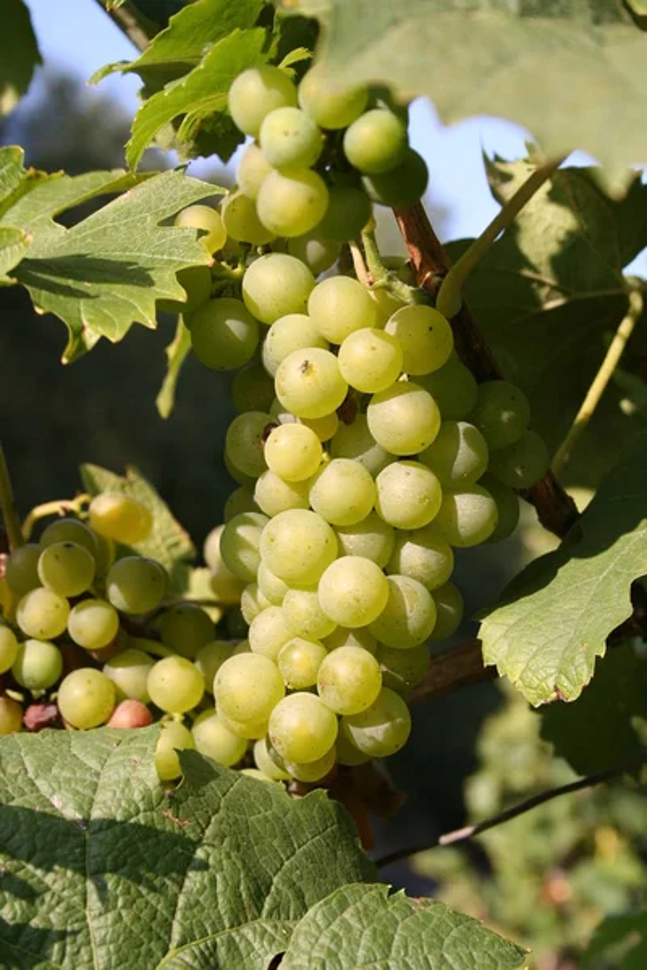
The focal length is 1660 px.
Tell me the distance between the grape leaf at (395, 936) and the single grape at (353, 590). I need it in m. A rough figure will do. 0.07 m
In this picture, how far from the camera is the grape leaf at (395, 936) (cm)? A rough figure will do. 33 cm
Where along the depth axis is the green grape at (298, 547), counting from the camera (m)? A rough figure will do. 0.34 m
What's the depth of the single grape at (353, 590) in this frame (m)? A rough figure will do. 0.33 m
